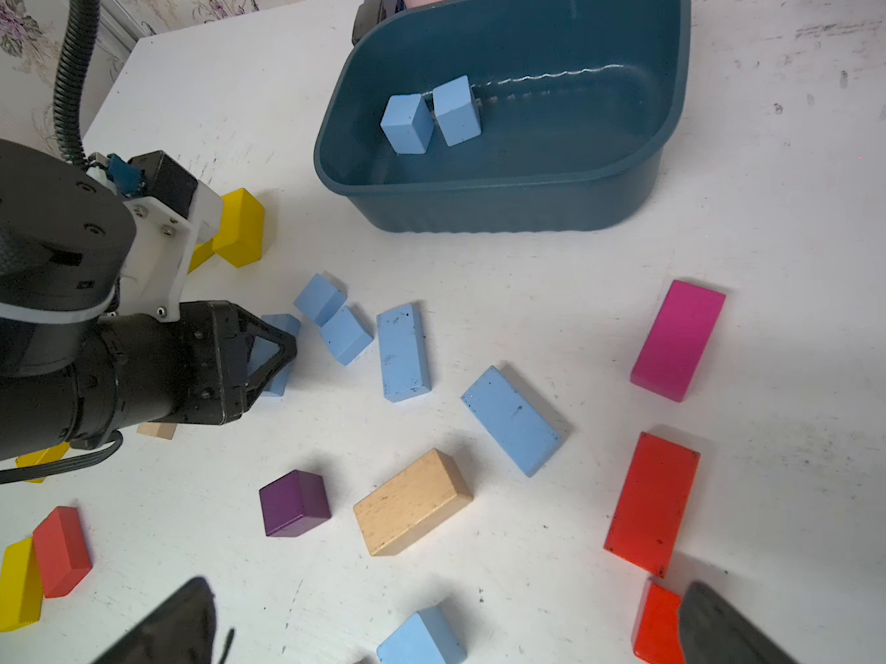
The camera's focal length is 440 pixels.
1. Dragging the mouse pointer from the plain wooden block at column 426, row 493 to the magenta block at column 692, row 305 in this image, which way would it move, right or left?
right
2. If the magenta block at column 692, row 305 and the small cube at column 422, row 651 traded places in a tray, with the small cube at column 422, row 651 moving to where the magenta block at column 692, row 305 is, which way in the image would the small cube at column 422, row 651 move, right or left?
right
